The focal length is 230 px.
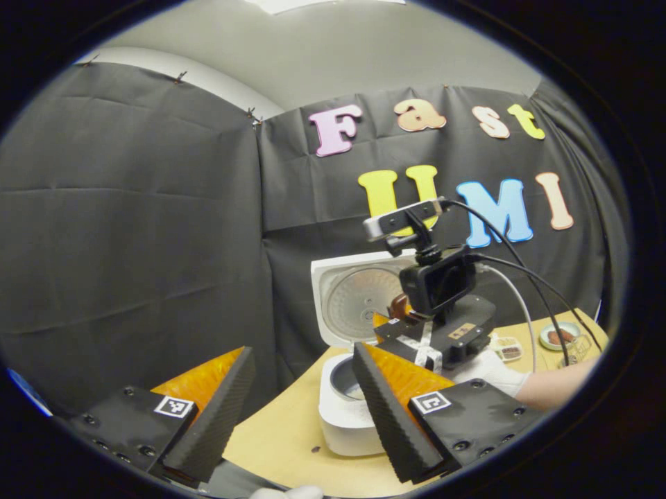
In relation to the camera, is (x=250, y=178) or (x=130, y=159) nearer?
(x=130, y=159)

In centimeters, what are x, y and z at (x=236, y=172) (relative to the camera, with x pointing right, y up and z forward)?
(-47.6, 44.6, 97.9)

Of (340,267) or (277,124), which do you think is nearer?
(340,267)

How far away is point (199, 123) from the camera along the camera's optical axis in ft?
2.44

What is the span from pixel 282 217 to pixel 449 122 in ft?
3.52

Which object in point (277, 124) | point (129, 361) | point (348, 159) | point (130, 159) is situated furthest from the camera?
point (277, 124)

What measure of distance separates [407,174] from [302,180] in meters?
0.53

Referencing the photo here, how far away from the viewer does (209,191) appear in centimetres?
81.3

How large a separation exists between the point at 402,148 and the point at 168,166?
102.8cm

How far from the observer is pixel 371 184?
3.200 feet

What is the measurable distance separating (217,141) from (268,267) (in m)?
0.80

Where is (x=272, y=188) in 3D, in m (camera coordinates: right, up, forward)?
(-0.321, 0.377, 1.126)

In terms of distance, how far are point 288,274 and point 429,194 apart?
2.661 feet

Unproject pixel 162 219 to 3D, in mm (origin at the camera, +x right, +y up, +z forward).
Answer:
(-586, 124, 598)

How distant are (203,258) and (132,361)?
53.5 cm

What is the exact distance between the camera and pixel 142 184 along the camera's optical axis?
1.679ft

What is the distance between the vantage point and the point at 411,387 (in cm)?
8.6

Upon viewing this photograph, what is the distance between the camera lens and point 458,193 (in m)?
0.86

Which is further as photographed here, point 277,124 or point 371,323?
point 277,124

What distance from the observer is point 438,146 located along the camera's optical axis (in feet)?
2.88

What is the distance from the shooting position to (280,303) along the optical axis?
1.13 m

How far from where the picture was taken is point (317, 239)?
1.05 m

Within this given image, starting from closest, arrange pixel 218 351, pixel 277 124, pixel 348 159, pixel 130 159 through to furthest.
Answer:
pixel 130 159 < pixel 218 351 < pixel 348 159 < pixel 277 124
